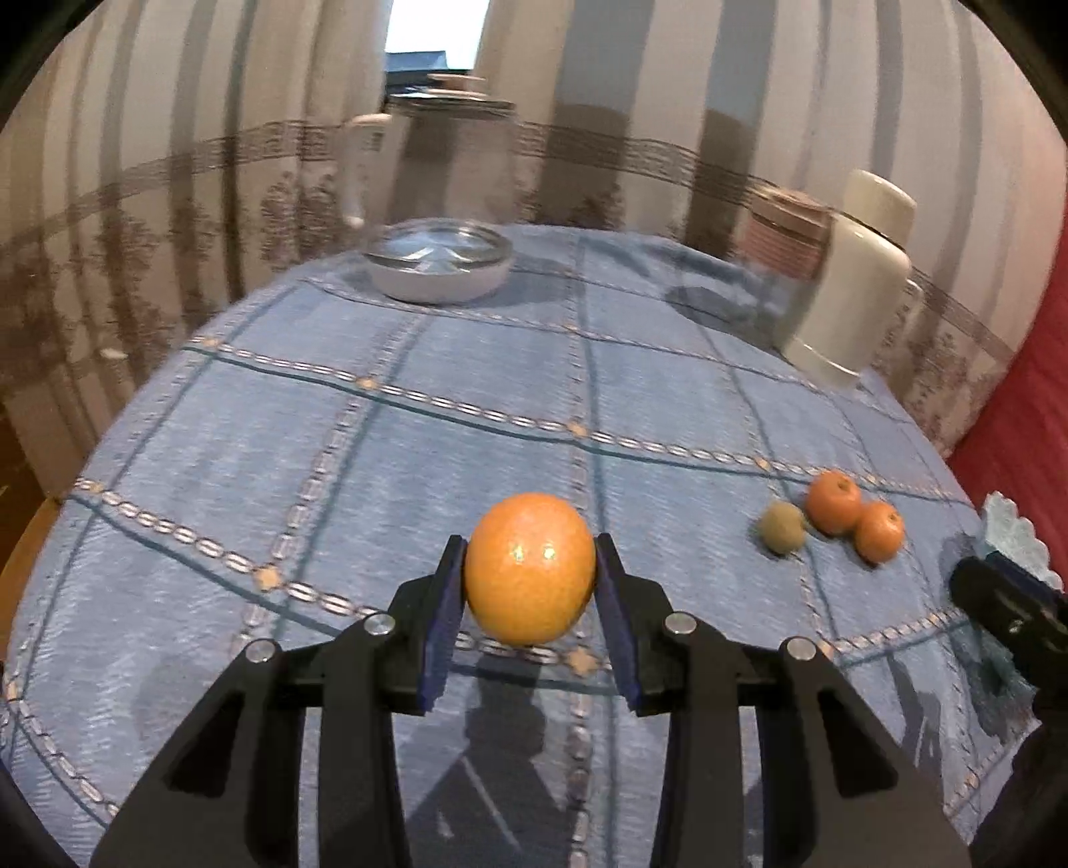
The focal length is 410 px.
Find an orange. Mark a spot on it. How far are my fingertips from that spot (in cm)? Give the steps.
Where the fingertips would meet: at (528, 546), depth ≈ 13.1 cm
Orange: at (528, 565), depth ≈ 9.8 cm
Ahead = object depth − fingertip depth = 9.8 − 13.1 = -3.3 cm
Right of the fingertips ≈ 0.0 cm
Down from the fingertips ≈ -0.4 cm
Total distance = √(ahead² + right² + down²) = √((-3.3)² + 0.0² + (-0.4)²) = 3.3 cm
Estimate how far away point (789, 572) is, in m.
0.179
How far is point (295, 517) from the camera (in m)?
0.158
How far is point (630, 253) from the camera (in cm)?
44.5
